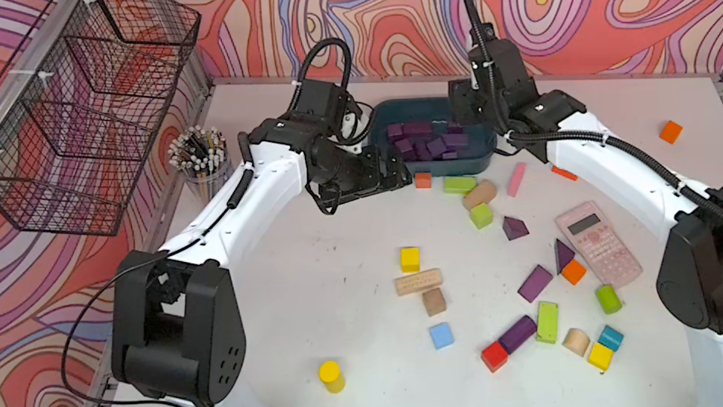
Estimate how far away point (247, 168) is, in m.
0.555
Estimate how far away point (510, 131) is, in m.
0.660
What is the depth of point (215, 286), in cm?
44.6
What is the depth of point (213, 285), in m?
0.446
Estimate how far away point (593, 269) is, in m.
0.943
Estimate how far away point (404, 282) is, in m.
0.916
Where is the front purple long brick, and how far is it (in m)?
(524, 327), 0.861 m
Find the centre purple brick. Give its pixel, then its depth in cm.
(539, 279), 92.6 cm
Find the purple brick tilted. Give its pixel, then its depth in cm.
(424, 151), 107.3 cm
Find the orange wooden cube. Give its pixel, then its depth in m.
(670, 132), 1.117 m
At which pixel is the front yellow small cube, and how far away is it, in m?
(601, 357), 0.846 m
